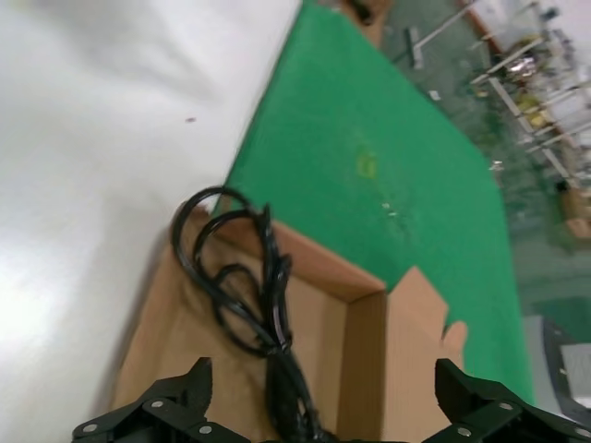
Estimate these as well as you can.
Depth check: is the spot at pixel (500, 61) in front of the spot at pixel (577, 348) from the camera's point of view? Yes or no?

no

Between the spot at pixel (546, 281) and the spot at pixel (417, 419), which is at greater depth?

the spot at pixel (546, 281)

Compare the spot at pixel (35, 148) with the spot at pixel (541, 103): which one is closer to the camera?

the spot at pixel (35, 148)

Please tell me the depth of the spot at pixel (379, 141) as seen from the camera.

56cm

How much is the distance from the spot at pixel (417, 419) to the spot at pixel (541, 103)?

450cm

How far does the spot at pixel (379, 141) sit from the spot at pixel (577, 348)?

209cm

